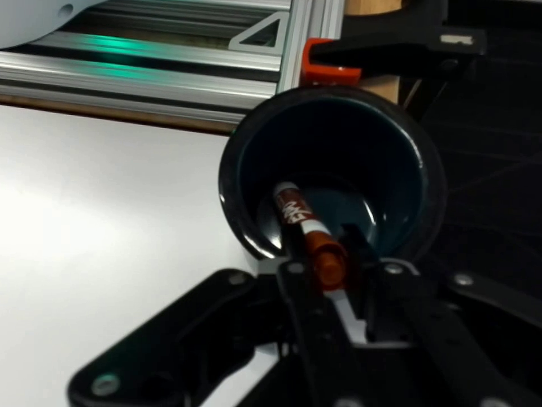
Need the farther of the point at (485, 265) and the point at (284, 221) from the camera. point at (485, 265)
Estimate depth: the point at (394, 87). In cm, please. 31.2
Please tell me the depth of the point at (76, 322) as seen from the camera. In cm, please. 25.9
